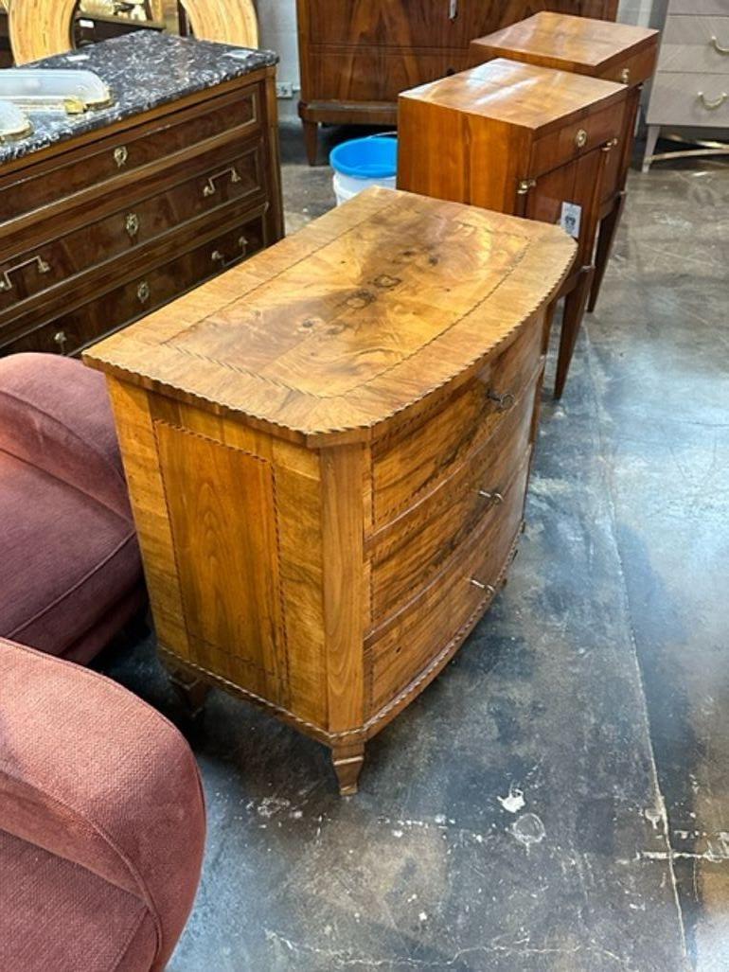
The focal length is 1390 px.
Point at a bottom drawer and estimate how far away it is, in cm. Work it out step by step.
Position in the image: (443, 605)
Opposite edges: (369, 715), (526, 457)
Apparent size = √((526 - 369)² + (715 - 457)²) = 302 px
Physical size ≈ 62.5 cm
Depth = focal length · physical size / apparent size = 1390 · 62.5 / 302 = 287.7 cm
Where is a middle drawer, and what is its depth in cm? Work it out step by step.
Position in the image: (447, 514)
Opposite edges: (371, 606), (539, 372)
Apparent size = √((539 - 371)² + (606 - 372)²) = 288 px
Physical size ≈ 56.0 cm
Depth = focal length · physical size / apparent size = 1390 · 56.0 / 288 = 270.3 cm
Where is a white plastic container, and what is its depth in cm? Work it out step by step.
Position in the image: (364, 166)
Opposite edges: (333, 184), (397, 145)
Apparent size = √((397 - 333)² + (184 - 145)²) = 75 px
Physical size ≈ 25.3 cm
Depth = focal length · physical size / apparent size = 1390 · 25.3 / 75 = 468.9 cm
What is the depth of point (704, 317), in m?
4.646
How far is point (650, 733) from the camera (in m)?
3.079
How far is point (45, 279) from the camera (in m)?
3.408
